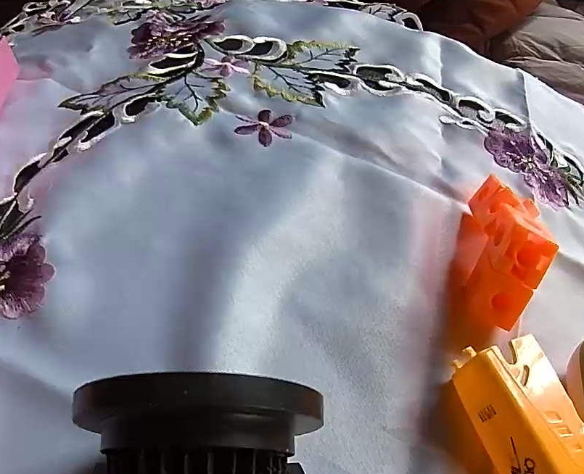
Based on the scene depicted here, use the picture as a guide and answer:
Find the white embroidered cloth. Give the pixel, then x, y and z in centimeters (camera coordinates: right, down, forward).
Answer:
(235, 230), at (-2.1, -0.3, 16.4)

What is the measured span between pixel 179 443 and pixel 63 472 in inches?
2.30

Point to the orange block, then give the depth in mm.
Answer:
(500,256), 145 mm

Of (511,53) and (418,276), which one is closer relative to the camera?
(418,276)

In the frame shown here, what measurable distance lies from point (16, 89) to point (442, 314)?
25.7cm

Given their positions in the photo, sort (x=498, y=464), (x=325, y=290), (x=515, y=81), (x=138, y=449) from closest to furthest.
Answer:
1. (x=138, y=449)
2. (x=498, y=464)
3. (x=325, y=290)
4. (x=515, y=81)

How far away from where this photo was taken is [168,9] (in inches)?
11.89

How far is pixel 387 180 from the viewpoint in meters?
0.195

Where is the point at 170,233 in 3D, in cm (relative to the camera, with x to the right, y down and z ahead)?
(-4.4, -0.2, 15.9)

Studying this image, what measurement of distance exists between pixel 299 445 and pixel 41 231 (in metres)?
0.123

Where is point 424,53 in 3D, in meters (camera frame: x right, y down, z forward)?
(0.097, -0.133, 0.290)

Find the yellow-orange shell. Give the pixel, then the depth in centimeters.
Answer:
[525, 438], 10.9 centimeters

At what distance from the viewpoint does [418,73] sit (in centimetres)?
26.7

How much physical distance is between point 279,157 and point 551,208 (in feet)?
0.469

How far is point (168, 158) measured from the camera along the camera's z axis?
18.4 cm

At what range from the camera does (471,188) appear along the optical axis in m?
0.204

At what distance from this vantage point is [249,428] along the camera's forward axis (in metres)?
0.077

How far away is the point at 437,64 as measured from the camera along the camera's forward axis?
0.925ft

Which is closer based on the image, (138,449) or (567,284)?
(138,449)

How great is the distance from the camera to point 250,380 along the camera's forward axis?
0.077m
